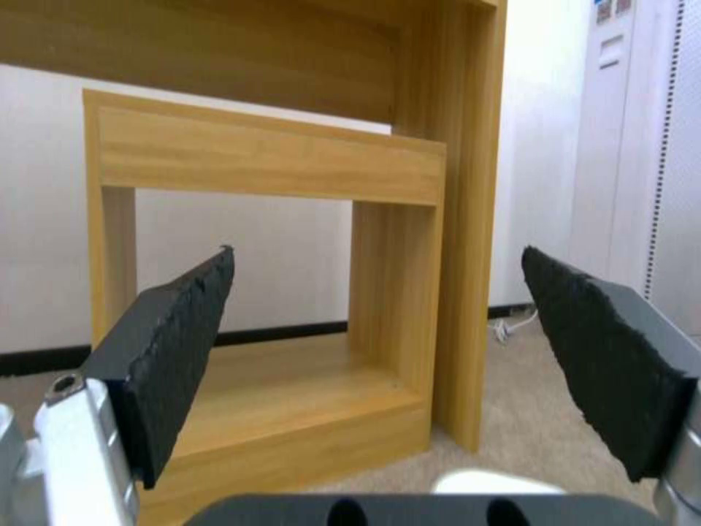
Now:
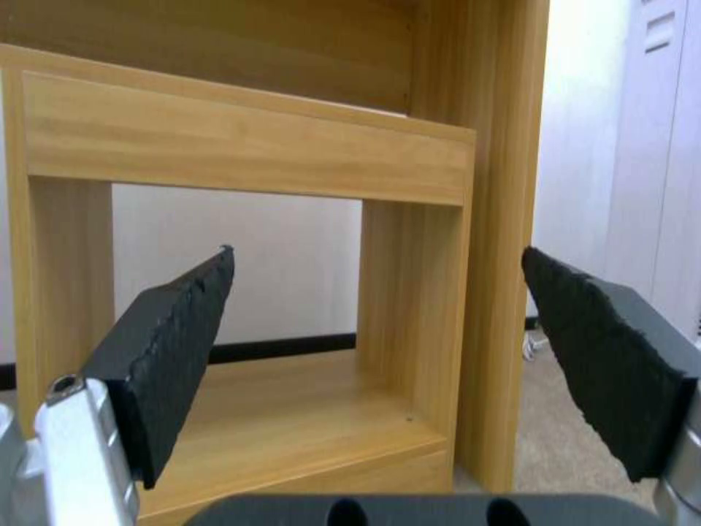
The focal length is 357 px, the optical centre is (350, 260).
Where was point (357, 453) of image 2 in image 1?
[350, 410]
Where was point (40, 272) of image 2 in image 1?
[105, 260]
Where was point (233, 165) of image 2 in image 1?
[252, 175]
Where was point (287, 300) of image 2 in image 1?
[285, 290]
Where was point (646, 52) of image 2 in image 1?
[600, 68]
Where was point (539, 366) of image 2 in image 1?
[511, 348]
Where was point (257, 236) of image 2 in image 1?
[258, 232]
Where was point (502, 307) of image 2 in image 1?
[470, 289]
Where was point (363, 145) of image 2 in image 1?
[354, 158]
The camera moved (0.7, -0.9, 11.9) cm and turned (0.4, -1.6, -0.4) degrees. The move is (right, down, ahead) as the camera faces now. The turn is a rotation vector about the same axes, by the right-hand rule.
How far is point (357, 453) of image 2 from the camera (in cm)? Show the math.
In image 1: (350, 410)
Lens distortion: small, but non-square pixels can throw off triangulation
Depth ≈ 56.2 cm
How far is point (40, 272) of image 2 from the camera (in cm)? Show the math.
In image 1: (105, 260)
Lens distortion: small
Corrected for the turn = (105, 260) rotated by (-0.4, 1.6, 0.4) degrees = (119, 261)
Shift in x = 119 - 40 = 79 px
Pixels from centre = 119 - 350 = -231 px
Depth = (focal length · move right - pixels from centre · move ahead) / shift = (357 · 0.7 - (-231) · 11.9) / 79 = (249.9 - (-2748.9)) / 79 = 2998.8 / 79 = 38.0 cm
